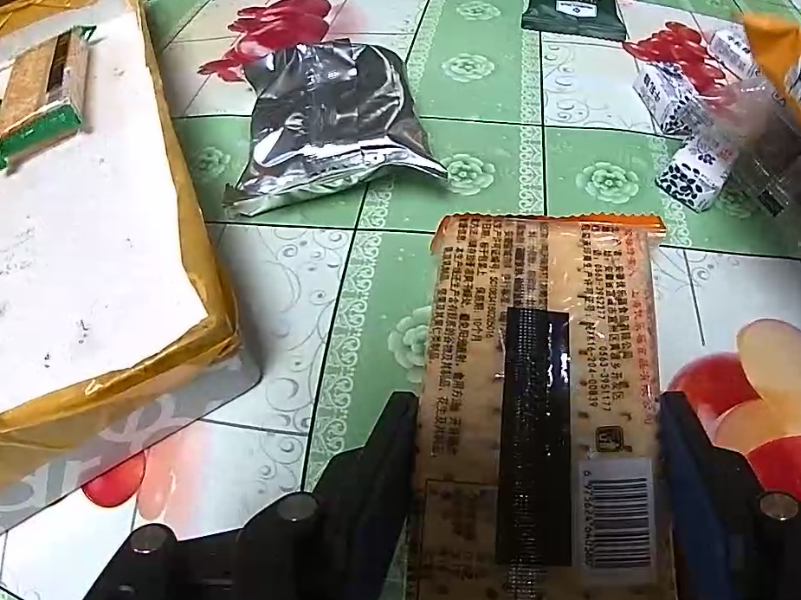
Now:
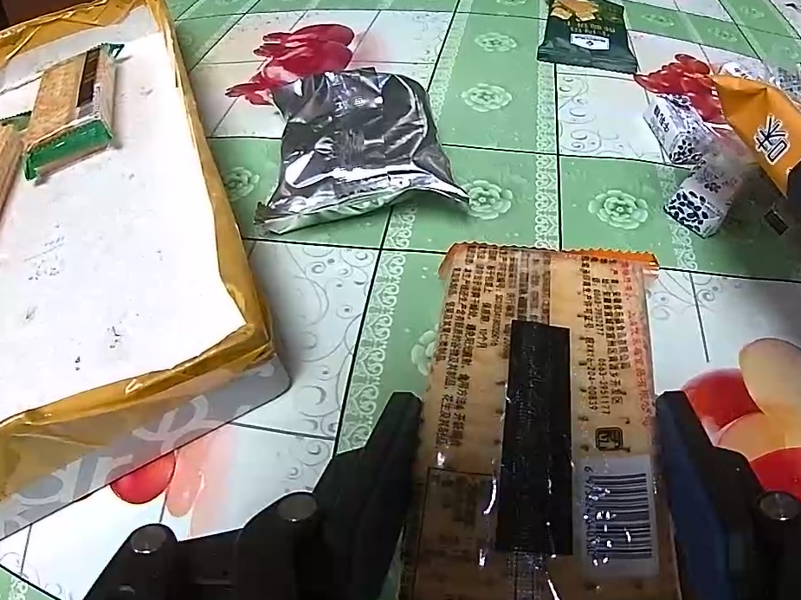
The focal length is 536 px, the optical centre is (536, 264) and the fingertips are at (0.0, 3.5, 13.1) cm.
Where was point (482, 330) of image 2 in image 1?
[476, 320]
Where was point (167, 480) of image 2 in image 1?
[138, 482]
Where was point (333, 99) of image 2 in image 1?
[305, 72]
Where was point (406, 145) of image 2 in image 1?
[381, 119]
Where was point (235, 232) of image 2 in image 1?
[198, 217]
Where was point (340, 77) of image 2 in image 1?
[313, 49]
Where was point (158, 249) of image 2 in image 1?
[128, 237]
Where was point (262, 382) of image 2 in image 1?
[230, 376]
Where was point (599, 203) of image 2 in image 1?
[587, 176]
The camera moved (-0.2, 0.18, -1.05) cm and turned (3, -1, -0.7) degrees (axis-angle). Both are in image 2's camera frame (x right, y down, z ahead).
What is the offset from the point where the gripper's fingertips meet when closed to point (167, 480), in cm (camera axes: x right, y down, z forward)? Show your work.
In image 1: (138, 482)
Lens distortion: too large to triangulate
Estimated depth ≈ 11.1 cm
Right of the camera ≈ -10.0 cm
Down from the camera ≈ 5.9 cm
From the fingertips = (right, down, depth) − fingertips = (-10.0, 5.9, 11.1) − (0.0, 3.5, 13.1) = (-10.0, 2.4, -2.0) cm
Between the fingers? no
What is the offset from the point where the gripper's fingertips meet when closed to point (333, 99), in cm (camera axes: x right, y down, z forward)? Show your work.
In image 1: (305, 72)
Lens distortion: too large to triangulate
Estimated depth ≈ 18.8 cm
Right of the camera ≈ -7.8 cm
Down from the camera ≈ -6.4 cm
From the fingertips = (right, down, depth) − fingertips = (-7.8, -6.4, 18.8) − (0.0, 3.5, 13.1) = (-7.8, -9.9, 5.7) cm
Between the fingers? no
